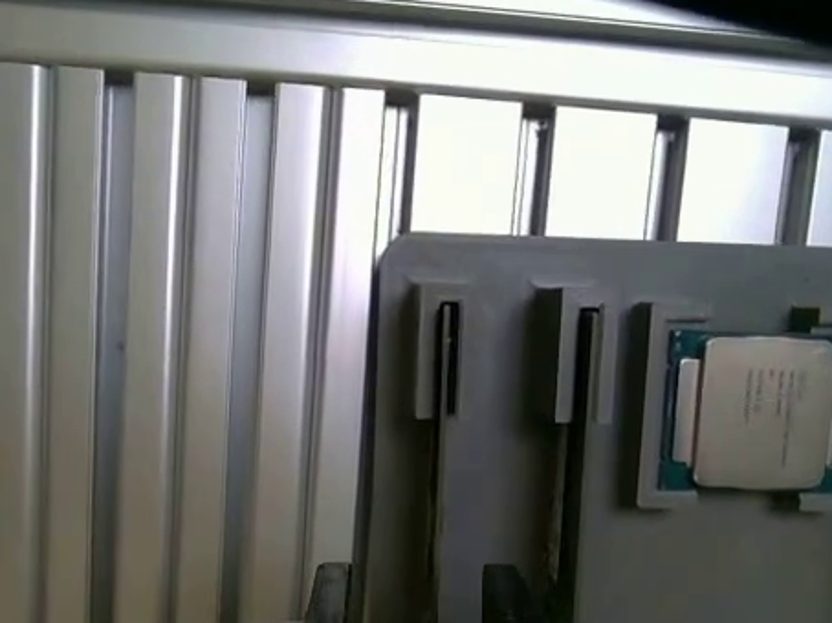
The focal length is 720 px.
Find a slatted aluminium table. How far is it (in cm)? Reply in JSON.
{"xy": [55, 409], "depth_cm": 21.3}
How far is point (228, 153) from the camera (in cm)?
20.8
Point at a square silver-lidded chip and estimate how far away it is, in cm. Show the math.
Pixel: (763, 413)
Edges: (759, 489), (771, 337)
Size in the image = √((771 − 759)² + (489 − 337)²) = 152 px
Real size ≈ 4.2 cm
Distance from the camera = focal length × real size / size in the image = 720 × 4.2 / 152 = 19.9 cm
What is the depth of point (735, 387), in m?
0.196
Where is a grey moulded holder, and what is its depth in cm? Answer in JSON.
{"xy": [732, 590], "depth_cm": 21.8}
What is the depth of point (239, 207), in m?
0.210
